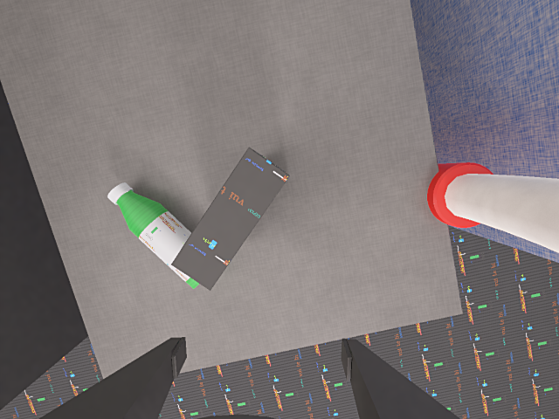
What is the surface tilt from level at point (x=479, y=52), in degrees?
90
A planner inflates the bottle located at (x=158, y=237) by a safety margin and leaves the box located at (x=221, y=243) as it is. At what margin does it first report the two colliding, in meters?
0.025
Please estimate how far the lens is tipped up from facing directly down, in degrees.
8
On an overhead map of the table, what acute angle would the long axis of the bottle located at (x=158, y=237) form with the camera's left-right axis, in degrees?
45
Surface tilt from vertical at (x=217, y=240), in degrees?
90
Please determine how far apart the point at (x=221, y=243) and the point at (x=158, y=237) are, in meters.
0.166
